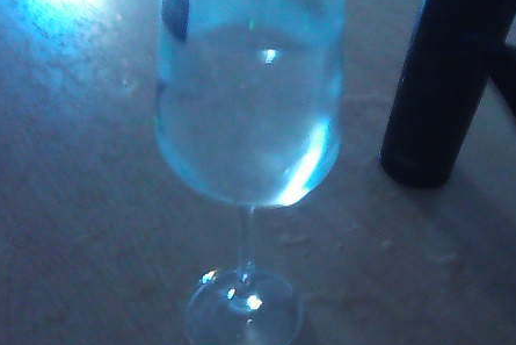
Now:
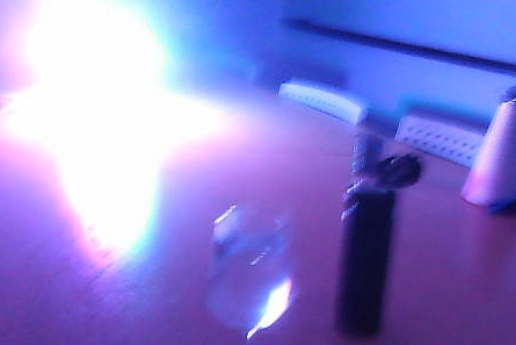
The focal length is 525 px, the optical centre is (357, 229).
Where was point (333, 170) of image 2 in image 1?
out of view
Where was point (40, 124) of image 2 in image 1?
out of view
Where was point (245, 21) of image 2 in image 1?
out of view
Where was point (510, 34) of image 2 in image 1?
out of view
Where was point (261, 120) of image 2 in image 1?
out of view
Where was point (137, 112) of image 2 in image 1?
out of view
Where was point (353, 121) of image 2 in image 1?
out of view
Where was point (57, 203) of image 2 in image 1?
out of view
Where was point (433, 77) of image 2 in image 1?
out of view
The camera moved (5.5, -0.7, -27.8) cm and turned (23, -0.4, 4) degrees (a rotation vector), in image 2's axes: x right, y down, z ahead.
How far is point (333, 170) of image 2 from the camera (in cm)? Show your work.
Match in image 1: out of view, so can't triangulate
Depth ≈ 131.7 cm
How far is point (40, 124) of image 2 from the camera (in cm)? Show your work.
Match in image 1: out of view, so can't triangulate
Depth ≈ 143.8 cm
